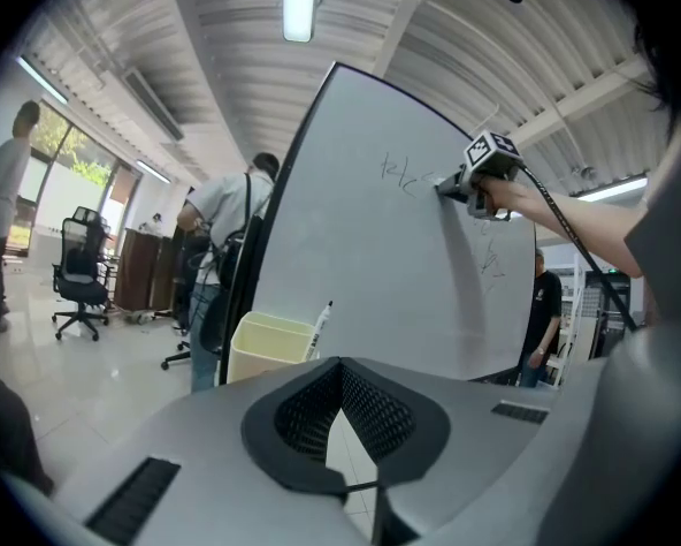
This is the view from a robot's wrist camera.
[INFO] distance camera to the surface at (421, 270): 387 millimetres
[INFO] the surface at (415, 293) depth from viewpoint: 382 millimetres
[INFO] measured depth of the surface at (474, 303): 446 millimetres
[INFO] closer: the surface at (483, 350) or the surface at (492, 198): the surface at (492, 198)
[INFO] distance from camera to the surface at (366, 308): 349 millimetres
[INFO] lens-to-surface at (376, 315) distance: 355 millimetres
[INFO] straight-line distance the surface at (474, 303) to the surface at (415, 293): 244 millimetres
